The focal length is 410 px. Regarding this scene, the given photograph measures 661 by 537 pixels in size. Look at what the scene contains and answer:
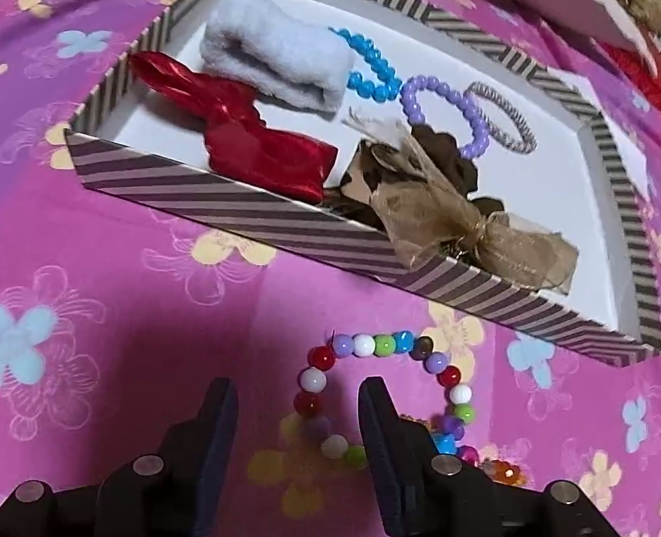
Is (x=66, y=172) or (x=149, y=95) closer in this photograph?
(x=66, y=172)

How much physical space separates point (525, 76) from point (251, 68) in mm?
240

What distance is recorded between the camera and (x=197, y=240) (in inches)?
6.42

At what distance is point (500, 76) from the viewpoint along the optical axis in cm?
29.4

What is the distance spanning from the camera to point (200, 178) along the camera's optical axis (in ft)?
0.442

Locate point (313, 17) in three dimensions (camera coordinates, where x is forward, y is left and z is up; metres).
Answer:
(0.258, 0.010, 0.186)

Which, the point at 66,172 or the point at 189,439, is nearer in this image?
the point at 189,439

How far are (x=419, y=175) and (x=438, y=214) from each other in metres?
0.016

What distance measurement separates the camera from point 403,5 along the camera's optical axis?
10.33 inches

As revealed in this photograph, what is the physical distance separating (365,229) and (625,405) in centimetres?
22.3

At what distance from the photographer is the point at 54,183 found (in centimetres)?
15.1

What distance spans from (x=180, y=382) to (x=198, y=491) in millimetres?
76

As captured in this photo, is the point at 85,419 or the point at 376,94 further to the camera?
the point at 376,94

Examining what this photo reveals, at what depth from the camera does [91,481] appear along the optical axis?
11.1 centimetres

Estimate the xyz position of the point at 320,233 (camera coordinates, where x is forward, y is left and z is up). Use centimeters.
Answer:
(15.2, 0.4, 1.3)

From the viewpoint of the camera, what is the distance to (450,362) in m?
0.177

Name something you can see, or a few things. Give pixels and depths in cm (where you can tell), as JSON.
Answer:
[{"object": "multicoloured bead bracelet", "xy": [385, 370]}, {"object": "red bow", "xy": [260, 133], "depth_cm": 16.1}, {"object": "grey cloth roll", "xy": [280, 54], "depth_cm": 17.6}, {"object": "brown ribbon bow", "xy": [438, 212], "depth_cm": 14.4}]

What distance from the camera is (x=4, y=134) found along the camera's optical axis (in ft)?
0.492
